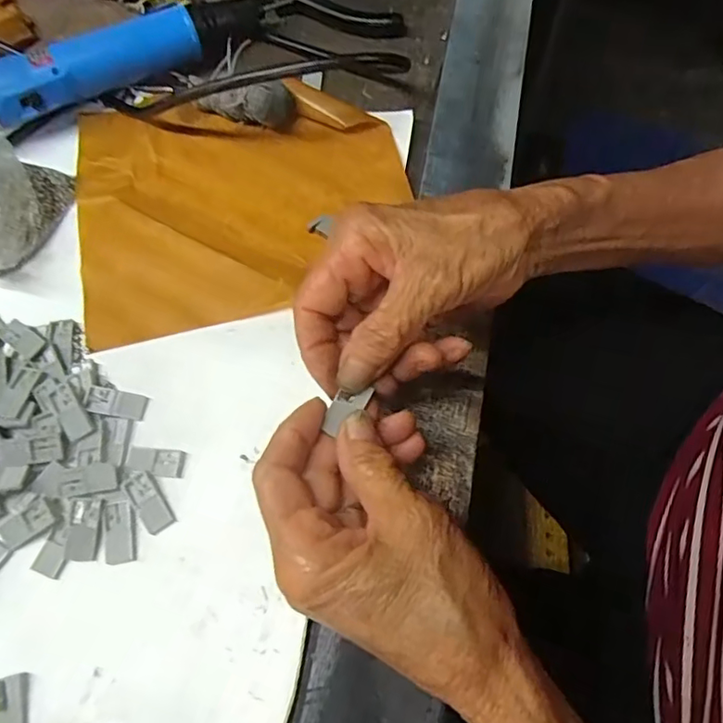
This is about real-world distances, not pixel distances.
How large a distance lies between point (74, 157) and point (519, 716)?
0.39 m

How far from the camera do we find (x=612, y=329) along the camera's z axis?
415 mm

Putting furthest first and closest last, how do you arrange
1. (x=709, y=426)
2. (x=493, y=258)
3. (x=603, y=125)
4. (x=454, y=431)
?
(x=603, y=125)
(x=709, y=426)
(x=454, y=431)
(x=493, y=258)

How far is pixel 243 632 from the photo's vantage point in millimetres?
247

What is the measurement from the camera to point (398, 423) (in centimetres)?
24.2

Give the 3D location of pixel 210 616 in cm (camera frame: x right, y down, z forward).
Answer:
(-6.7, 11.4, 25.1)

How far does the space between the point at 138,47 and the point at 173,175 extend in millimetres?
91

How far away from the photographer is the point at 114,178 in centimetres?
35.7

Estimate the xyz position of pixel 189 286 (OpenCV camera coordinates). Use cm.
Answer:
(-9.7, -4.2, 31.8)

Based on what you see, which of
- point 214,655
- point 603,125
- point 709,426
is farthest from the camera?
point 603,125

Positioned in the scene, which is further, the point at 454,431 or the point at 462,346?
the point at 454,431

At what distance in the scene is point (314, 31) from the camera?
410 millimetres

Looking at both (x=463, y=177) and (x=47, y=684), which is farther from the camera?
(x=463, y=177)

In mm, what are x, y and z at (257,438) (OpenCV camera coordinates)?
(-51, 38, 278)

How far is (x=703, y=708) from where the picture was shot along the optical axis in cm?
24.6

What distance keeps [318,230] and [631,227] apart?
0.17 metres

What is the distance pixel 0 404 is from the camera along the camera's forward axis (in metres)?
0.28

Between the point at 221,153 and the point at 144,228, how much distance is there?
0.239ft

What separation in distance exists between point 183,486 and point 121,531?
0.112 feet

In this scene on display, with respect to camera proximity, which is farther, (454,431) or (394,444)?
(454,431)

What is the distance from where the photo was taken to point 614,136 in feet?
3.98

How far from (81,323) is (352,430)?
0.606 feet

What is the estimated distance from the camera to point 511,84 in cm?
36.9
